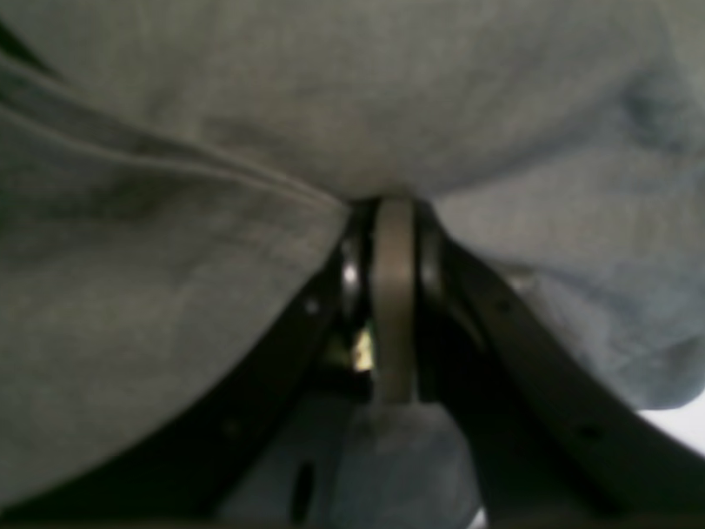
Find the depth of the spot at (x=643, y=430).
0.055 m
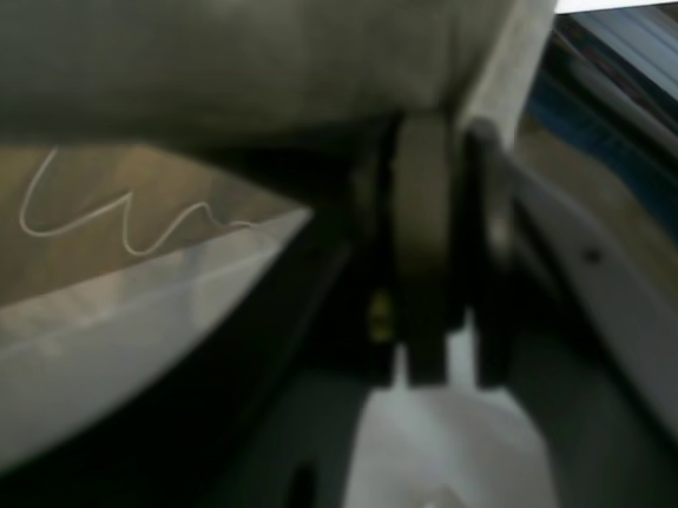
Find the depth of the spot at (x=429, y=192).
0.093 m
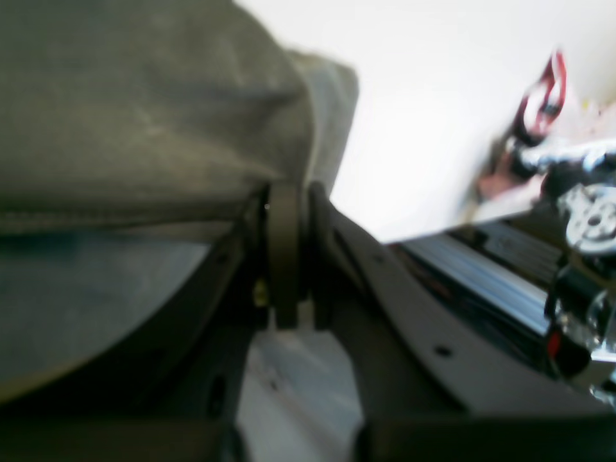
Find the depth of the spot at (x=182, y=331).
0.062 m
